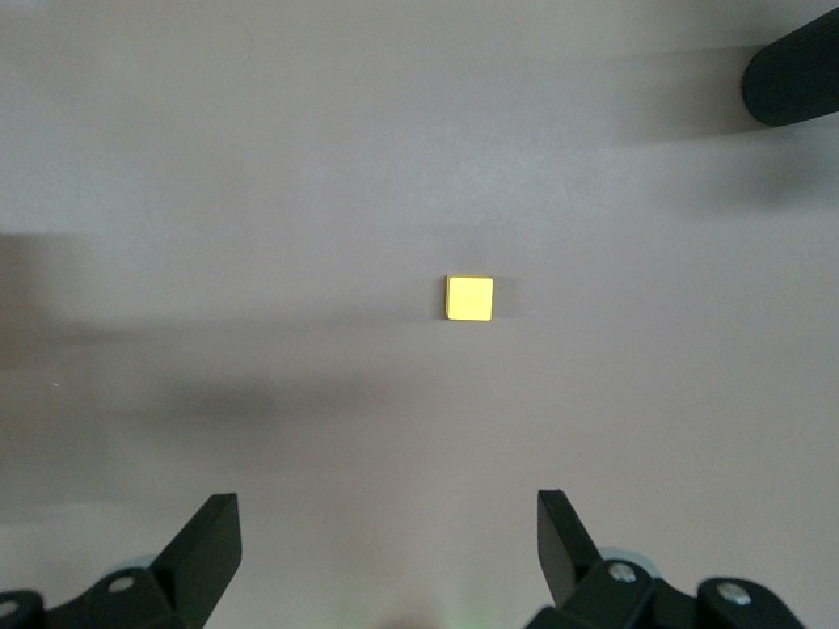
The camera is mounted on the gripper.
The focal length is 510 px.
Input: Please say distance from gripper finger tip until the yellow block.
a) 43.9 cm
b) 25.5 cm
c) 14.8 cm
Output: a)
